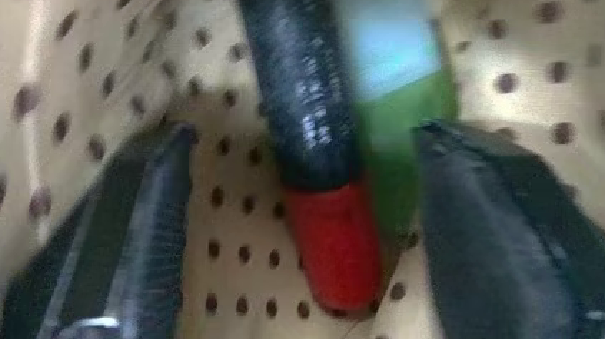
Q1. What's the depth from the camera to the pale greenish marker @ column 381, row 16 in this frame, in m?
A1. Somewhere near 0.11 meters.

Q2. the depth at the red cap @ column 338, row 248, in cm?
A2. Somewhere near 11 centimeters.

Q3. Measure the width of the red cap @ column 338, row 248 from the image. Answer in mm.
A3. It measures about 15 millimeters.

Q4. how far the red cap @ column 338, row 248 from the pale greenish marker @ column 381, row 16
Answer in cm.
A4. My estimate is 5 centimeters.

